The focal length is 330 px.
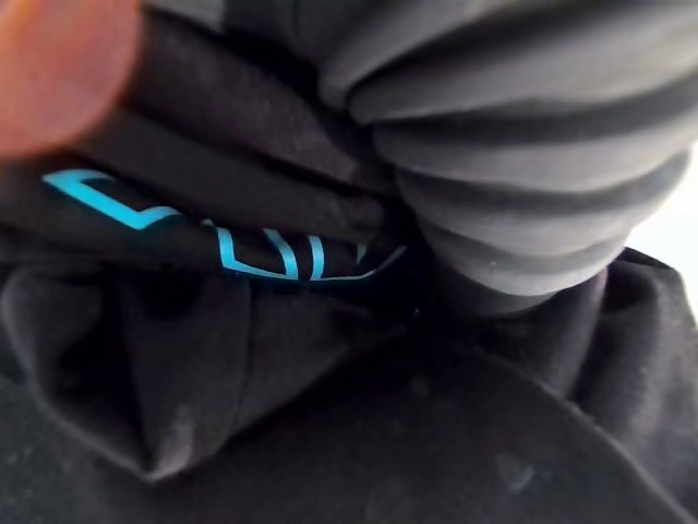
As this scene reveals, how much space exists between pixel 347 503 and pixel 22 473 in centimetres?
8.0

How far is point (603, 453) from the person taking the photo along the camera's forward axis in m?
0.070

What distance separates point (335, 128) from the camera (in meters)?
0.070

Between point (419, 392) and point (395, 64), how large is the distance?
2.56 inches

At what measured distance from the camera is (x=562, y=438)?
0.072 metres

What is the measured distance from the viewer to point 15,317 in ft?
0.211

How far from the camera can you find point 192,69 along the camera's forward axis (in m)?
0.060

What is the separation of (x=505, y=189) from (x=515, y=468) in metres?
0.055

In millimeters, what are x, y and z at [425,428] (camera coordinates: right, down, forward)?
(14, 33, 71)

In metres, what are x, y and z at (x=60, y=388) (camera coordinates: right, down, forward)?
(-0.059, 0.023, 0.066)

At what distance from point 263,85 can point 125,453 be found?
7.6cm

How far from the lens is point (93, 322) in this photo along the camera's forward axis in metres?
0.072

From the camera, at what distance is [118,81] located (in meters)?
0.062

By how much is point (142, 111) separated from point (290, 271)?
43mm

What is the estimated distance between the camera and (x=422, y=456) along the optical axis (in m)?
0.067

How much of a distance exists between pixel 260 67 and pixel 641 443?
0.120 metres

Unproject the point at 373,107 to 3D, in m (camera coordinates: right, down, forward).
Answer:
(0.002, -0.027, 0.055)

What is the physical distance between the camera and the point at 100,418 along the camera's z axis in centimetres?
6.6
